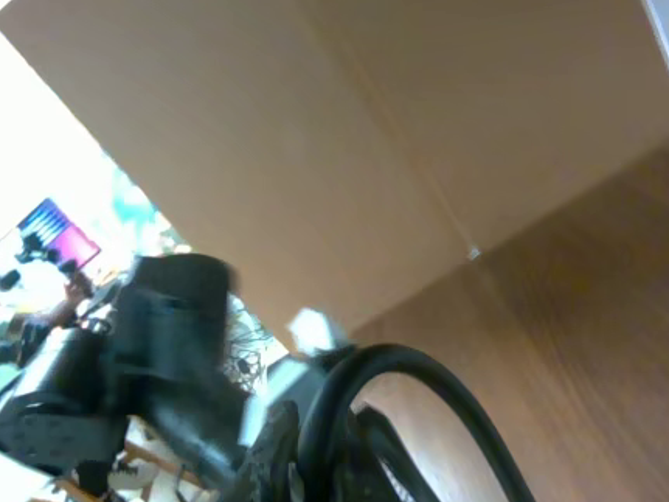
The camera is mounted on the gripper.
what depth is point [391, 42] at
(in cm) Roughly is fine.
76 cm
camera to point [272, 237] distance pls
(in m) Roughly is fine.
0.88 m
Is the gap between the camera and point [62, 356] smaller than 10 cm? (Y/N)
N
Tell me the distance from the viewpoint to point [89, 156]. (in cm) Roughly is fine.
222 cm
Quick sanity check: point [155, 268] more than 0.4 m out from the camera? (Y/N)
N
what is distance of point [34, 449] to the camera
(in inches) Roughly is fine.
11 in
